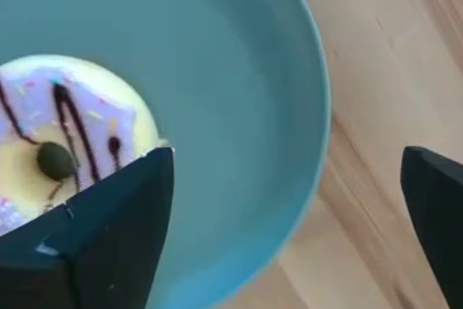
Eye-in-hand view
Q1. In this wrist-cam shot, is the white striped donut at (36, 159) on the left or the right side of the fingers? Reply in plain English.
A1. For the white striped donut at (36, 159), it's left.

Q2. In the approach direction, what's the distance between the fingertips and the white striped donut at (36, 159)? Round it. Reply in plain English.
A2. About 2 inches along the axis.

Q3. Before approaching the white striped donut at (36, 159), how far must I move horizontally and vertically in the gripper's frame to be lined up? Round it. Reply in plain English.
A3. You'd move 4 inches to the left and 1 inch down.

